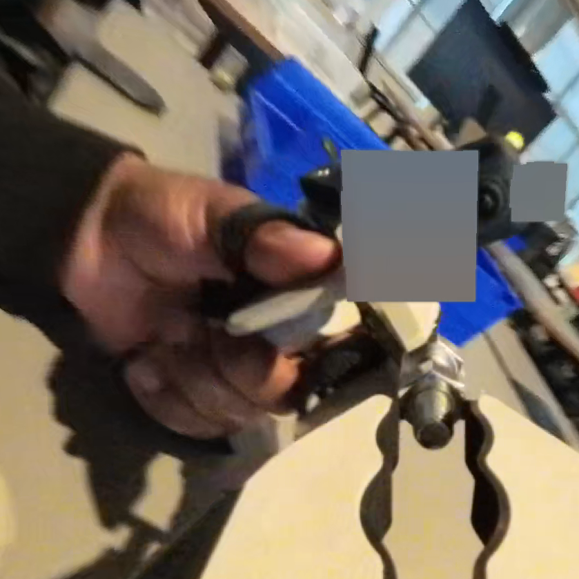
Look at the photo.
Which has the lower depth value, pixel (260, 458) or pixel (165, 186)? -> pixel (165, 186)
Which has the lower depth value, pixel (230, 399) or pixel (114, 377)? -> pixel (230, 399)
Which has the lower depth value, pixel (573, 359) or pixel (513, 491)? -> pixel (513, 491)
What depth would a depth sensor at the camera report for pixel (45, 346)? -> around 0.265 m
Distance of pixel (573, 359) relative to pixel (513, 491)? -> around 3.115 m
